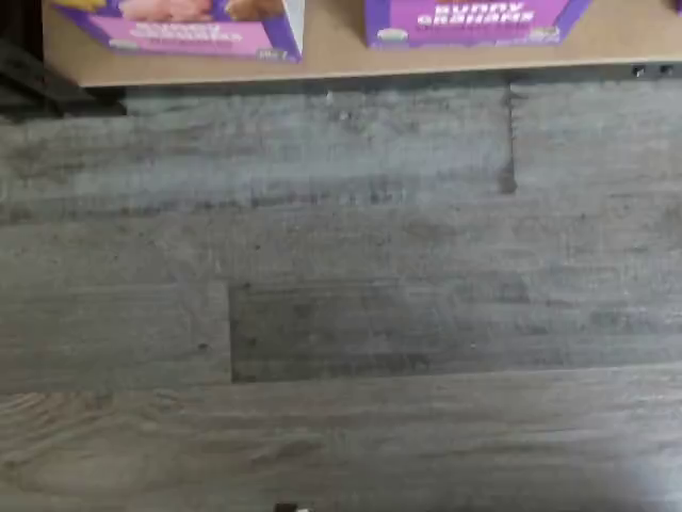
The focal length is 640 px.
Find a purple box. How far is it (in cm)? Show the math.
Position in the image: (399, 24)
Edges: (367, 24), (573, 24)
Size in the image = 573 - 367 = 206 px
Real size ≈ 13.4 cm
Distance = focal length · real size / size in the image = 640 · 13.4 / 206 = 41.6 cm
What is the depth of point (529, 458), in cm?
51.9
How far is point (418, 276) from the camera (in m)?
0.53
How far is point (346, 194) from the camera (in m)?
0.53
